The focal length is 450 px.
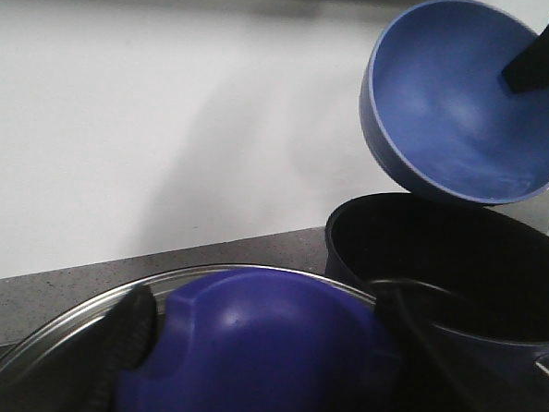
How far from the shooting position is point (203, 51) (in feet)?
1.421

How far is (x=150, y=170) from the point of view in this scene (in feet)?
1.525

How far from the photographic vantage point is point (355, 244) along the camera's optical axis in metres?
0.386

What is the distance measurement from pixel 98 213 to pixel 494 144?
367 mm

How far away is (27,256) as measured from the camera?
1.476 ft

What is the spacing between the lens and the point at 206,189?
1.661ft

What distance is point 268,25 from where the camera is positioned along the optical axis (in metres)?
0.451

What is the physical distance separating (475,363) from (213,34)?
41.4cm

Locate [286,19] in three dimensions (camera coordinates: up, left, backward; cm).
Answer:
(18.8, -1.3, -45.7)

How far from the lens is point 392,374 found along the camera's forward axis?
86mm

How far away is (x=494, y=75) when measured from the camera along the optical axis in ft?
1.159

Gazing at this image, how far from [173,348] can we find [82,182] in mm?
394

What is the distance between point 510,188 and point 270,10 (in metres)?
0.277

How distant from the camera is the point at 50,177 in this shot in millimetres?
423

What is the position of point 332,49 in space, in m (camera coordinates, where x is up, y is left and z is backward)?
(0.171, -0.063, -0.496)

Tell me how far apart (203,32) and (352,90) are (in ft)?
0.630

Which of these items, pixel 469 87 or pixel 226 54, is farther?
pixel 226 54

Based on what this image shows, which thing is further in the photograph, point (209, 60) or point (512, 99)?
point (209, 60)

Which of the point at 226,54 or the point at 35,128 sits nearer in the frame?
the point at 35,128

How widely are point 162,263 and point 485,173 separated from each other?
33.4cm

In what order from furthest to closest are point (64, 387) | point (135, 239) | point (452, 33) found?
1. point (135, 239)
2. point (452, 33)
3. point (64, 387)

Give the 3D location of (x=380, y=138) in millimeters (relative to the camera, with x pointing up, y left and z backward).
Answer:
(44, -69, -296)

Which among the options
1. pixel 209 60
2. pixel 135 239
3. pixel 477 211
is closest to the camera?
pixel 477 211
